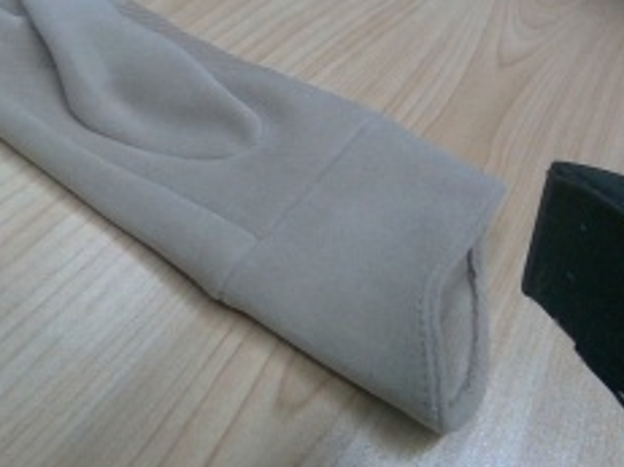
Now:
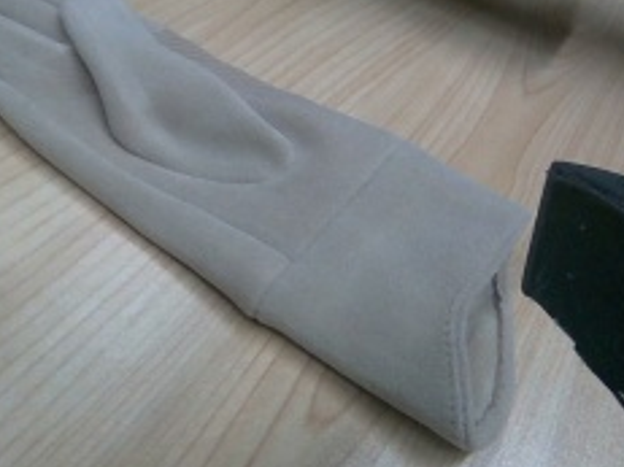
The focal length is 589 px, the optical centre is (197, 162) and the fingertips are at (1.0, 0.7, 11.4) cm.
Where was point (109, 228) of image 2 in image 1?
[67, 208]
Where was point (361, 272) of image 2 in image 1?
[332, 250]
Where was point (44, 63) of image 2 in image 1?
out of view
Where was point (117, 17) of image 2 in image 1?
out of view
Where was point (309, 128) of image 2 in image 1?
[278, 101]
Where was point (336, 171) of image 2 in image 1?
[306, 145]
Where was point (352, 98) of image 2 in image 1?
[324, 71]
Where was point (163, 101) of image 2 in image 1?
[124, 75]
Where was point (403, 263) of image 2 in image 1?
[376, 239]
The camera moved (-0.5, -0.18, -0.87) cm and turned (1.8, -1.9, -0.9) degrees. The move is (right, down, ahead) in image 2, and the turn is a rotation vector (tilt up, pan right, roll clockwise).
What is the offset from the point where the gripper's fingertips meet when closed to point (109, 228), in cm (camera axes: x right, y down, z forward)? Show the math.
In image 1: (67, 208)
Lens distortion: small
Corrected for the turn = (67, 208) rotated by (-1.8, 1.9, 0.9) degrees = (86, 224)
Disparity in x = 86 − 109 = -23 px
Pixels from centre = 86 − 197 = -111 px
Depth = (focal length × move right − pixels from centre × move ahead) / disparity = (589 × (-0.5) − (-111) × (-0.87)) / (-23) = (-294.5 − 96.57) / (-23) = -391.07 / (-23) = 17.0 cm
Right of the camera = (x − centre x) × depth / focal length = (109 − 197) × 17.0 / 589 = -2.5 cm
Down from the camera = (y − centre y) × depth / focal length = (228 − 162) × 17.0 / 589 = 1.9 cm
Offset = (right, down, depth) − fingertips = (-2.5, 1.9, 17.0) − (1.0, 0.7, 11.4) = (-3.5, 1.2, 5.6) cm
Between the fingers? no
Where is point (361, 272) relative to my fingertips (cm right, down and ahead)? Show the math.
In image 1: (332, 250)
Lens distortion: small
Corrected for the turn = (332, 250) rotated by (-1.8, 1.9, 0.9) degrees = (352, 272)
Disparity in x = 352 − 361 = -9 px, too small to triangulate
Depth by eye ≈ 16.3 cm
Right of the camera = (x − centre x) × depth / focal length = (361 − 197) × 16.3 / 589 = 4.5 cm
Down from the camera = (y − centre y) × depth / focal length = (272 − 162) × 16.3 / 589 = 3.0 cm
Offset = (right, down, depth) − fingertips = (4.5, 3.0, 16.3) − (1.0, 0.7, 11.4) = (3.5, 2.3, 4.9) cm
Between the fingers? no
